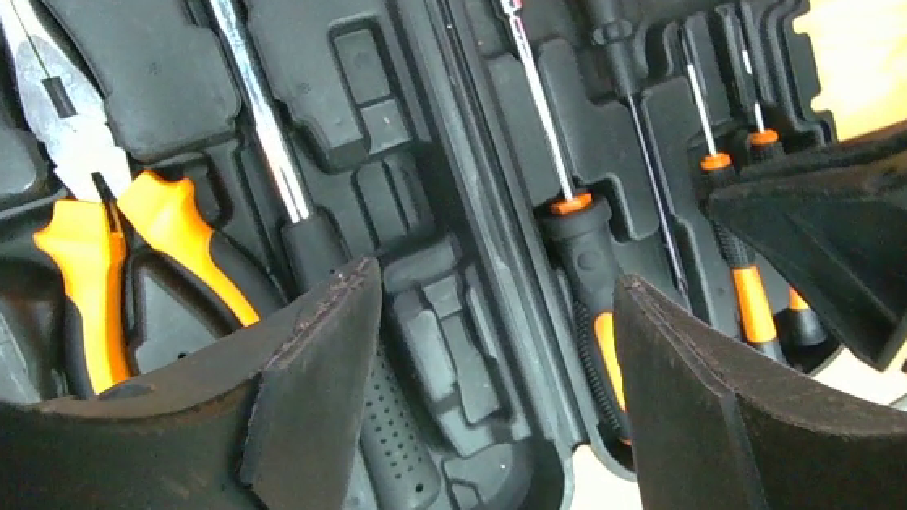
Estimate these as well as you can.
Q1. Wedging a spacer between the pliers at pixel (63, 110) and the black-and-orange screwdriver at pixel (575, 224), should it be placed just left or right of the black-and-orange screwdriver at pixel (575, 224) in the image?
A1. Left.

Q2. If a scanner read the photo column by column starting from the right, which would it reach first: the black-and-orange screwdriver at pixel (575, 224) or the pliers at pixel (63, 110)?
A2. The black-and-orange screwdriver.

